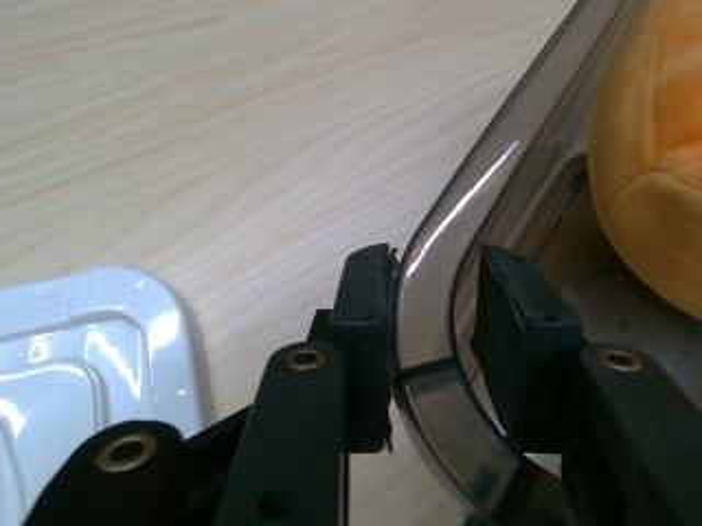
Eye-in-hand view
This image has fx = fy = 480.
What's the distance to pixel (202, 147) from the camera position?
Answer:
around 25.9cm
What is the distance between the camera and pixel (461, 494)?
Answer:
around 6.6cm
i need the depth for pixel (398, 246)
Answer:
around 23.4cm
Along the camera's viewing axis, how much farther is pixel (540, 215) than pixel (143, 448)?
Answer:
around 17.7cm
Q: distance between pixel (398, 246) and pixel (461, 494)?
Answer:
around 17.3cm
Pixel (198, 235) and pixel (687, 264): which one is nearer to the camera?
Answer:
pixel (687, 264)
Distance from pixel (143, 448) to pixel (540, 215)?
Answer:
around 22.2cm
